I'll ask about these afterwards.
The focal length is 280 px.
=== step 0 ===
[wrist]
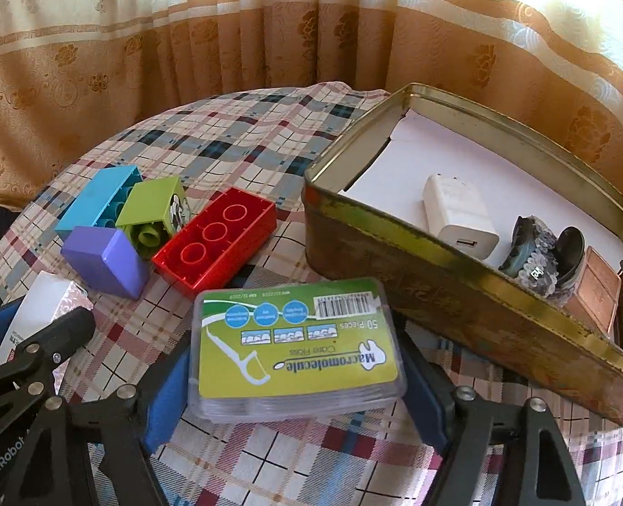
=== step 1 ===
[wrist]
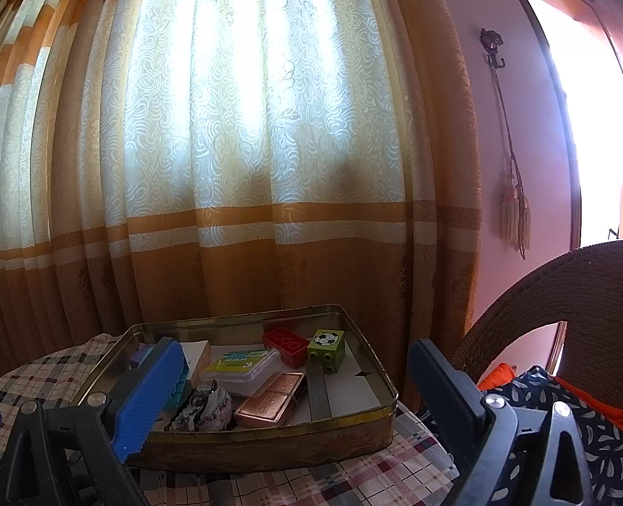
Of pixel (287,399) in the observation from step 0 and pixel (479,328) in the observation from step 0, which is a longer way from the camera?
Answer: Pixel (479,328) in the observation from step 0.
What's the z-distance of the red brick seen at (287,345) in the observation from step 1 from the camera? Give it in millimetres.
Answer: 311mm.
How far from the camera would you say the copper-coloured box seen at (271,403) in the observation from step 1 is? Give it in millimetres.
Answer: 217mm.
